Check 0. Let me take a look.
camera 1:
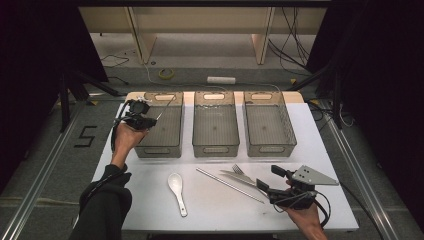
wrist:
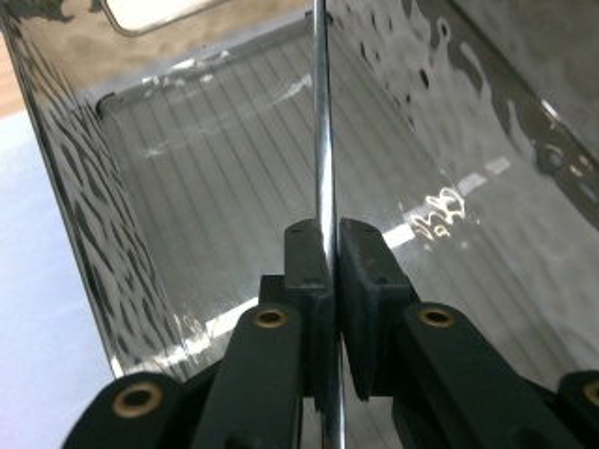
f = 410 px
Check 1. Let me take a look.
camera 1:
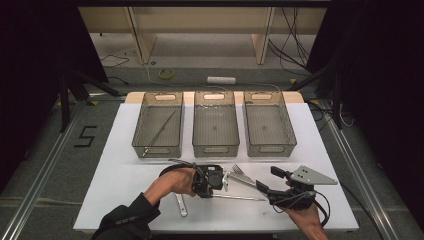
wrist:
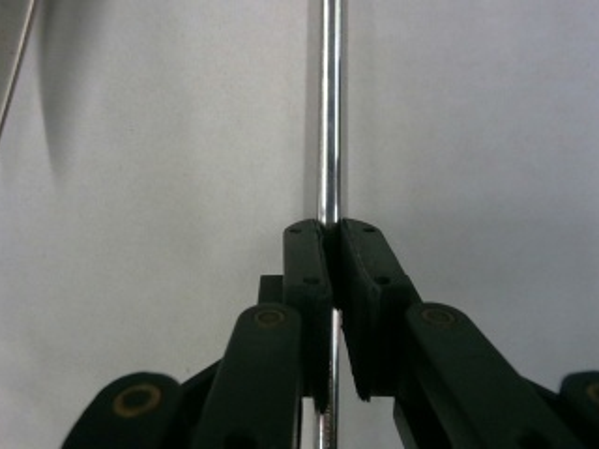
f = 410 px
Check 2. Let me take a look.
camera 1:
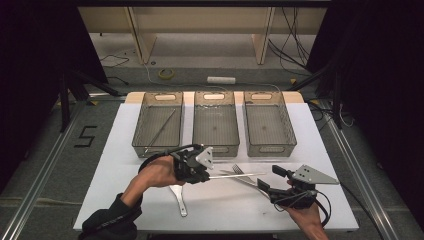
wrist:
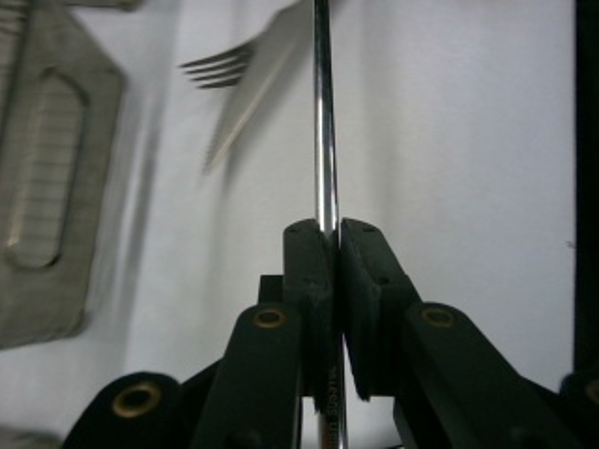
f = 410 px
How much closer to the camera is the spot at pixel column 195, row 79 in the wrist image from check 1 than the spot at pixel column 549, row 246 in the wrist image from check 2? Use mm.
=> 88 mm.
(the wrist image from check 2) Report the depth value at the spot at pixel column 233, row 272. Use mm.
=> 207 mm.
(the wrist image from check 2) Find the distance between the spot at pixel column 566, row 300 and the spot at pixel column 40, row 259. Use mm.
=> 237 mm.
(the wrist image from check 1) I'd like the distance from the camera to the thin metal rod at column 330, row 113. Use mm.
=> 107 mm.
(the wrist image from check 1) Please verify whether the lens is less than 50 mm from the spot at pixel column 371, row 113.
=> No.
